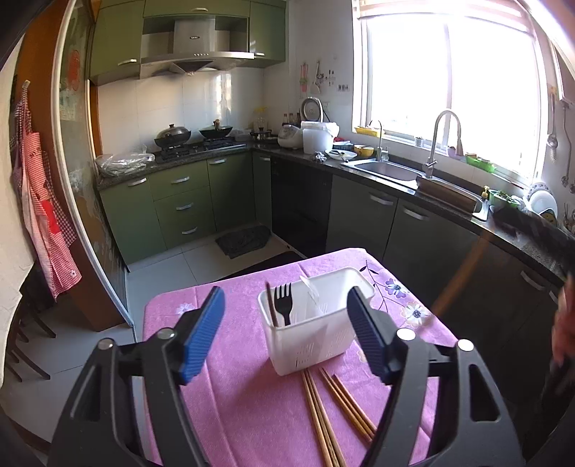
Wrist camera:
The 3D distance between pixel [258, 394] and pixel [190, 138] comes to 84 inches.
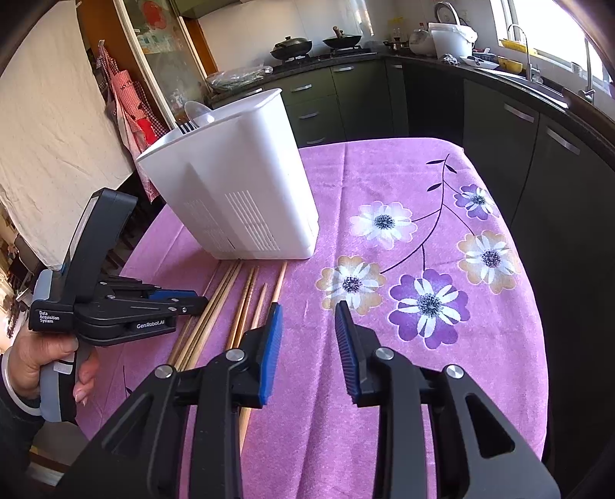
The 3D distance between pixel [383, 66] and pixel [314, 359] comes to 72 inches.
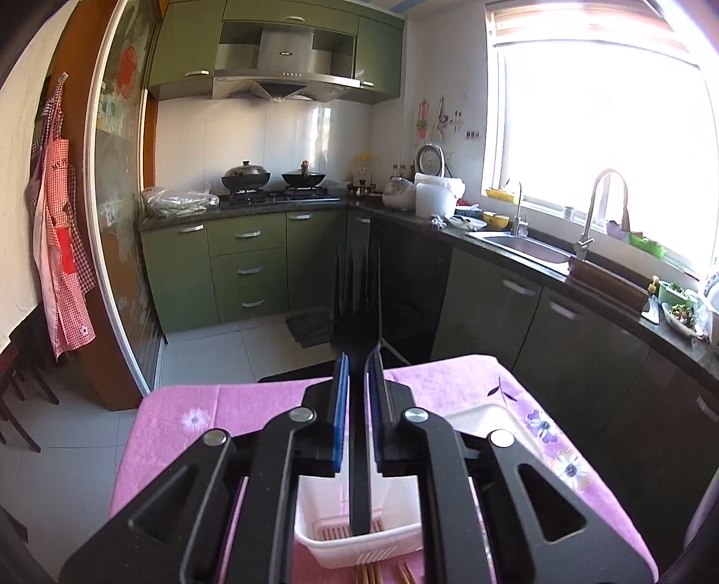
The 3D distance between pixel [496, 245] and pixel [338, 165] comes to 65 inches.
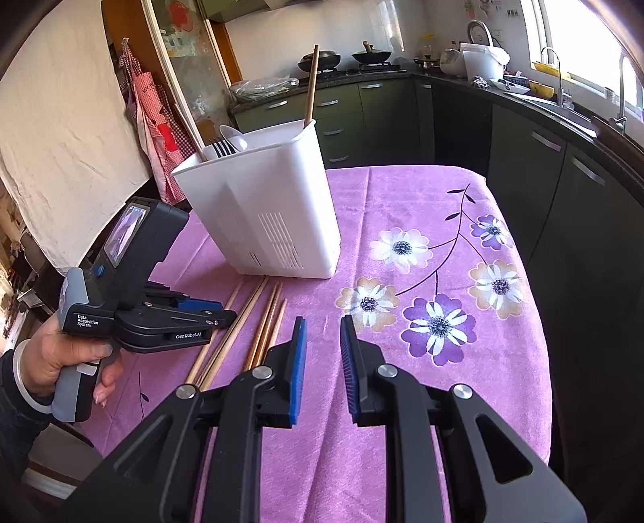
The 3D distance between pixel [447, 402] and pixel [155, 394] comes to 12 inches.
